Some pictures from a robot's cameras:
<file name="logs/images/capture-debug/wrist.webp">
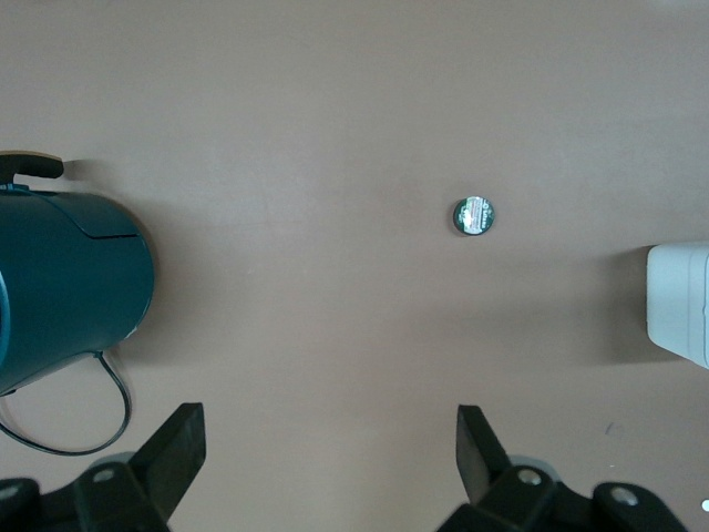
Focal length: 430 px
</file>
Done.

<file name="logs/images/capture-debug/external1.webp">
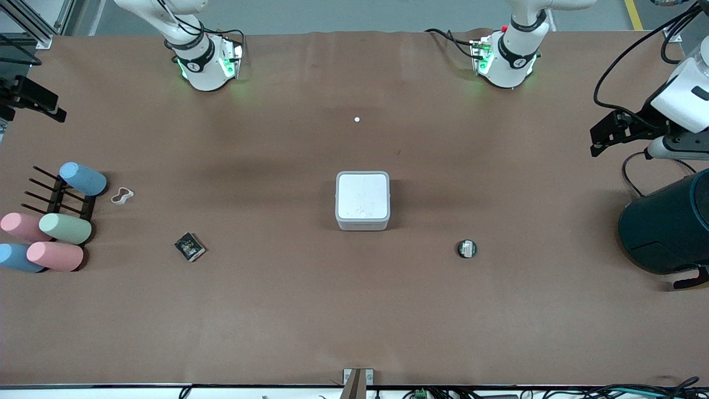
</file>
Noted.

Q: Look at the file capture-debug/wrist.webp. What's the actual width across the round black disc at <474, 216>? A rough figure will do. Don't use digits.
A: fifty-four millimetres
